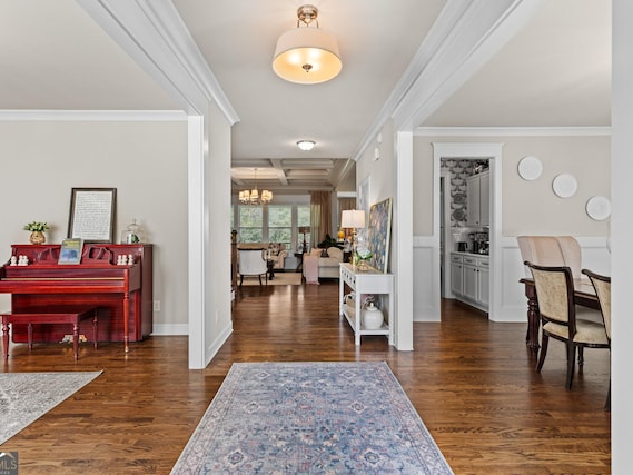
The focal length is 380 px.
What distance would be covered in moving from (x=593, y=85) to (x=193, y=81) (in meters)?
3.57

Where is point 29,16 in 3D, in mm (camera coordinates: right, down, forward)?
(-1800, -1387, 2312)

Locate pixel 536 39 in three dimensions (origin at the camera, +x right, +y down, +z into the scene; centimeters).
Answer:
(155, -139, 272)

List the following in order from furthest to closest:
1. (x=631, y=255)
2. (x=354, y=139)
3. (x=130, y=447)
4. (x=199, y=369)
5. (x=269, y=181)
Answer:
(x=269, y=181) > (x=354, y=139) > (x=199, y=369) > (x=130, y=447) > (x=631, y=255)

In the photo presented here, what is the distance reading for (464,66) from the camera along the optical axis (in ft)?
7.86

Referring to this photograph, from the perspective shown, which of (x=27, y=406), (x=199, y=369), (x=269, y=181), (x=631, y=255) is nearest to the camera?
(x=631, y=255)

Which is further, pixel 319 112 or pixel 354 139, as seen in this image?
pixel 354 139

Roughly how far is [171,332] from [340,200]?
805 centimetres

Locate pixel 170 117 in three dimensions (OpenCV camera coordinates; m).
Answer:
(-1.66, -1.37, 4.25)

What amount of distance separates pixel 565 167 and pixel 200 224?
15.4ft

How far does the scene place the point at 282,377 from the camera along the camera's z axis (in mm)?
2975

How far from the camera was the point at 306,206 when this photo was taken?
12.1 meters

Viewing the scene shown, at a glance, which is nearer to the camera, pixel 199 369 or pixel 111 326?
pixel 199 369

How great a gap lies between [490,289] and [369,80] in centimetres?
327

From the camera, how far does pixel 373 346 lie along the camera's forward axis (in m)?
3.91

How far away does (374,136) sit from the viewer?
504 centimetres

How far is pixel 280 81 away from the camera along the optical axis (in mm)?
3411

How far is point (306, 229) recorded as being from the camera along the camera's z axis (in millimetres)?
11902

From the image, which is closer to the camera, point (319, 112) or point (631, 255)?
point (631, 255)

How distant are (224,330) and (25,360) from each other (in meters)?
1.80

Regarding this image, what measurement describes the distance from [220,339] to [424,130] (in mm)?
3640

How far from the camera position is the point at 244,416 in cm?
232

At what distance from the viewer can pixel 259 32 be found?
2589 mm
